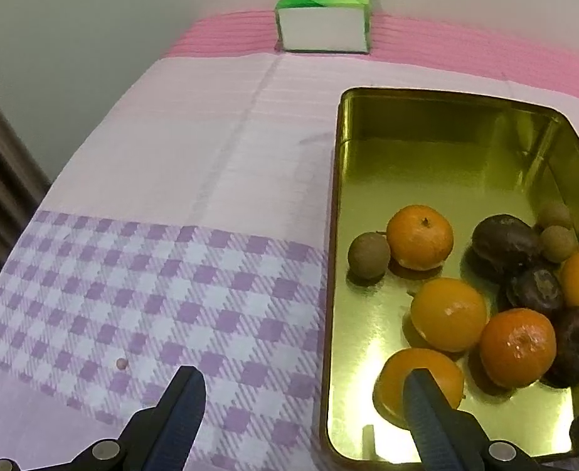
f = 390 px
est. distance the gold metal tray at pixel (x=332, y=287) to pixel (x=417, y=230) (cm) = 7
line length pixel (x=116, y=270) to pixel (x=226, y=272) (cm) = 8
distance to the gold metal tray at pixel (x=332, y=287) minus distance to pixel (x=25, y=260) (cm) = -10
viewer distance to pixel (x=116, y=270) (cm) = 24
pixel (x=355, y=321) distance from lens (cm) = 20
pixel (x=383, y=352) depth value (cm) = 19
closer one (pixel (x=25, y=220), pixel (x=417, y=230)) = pixel (x=417, y=230)
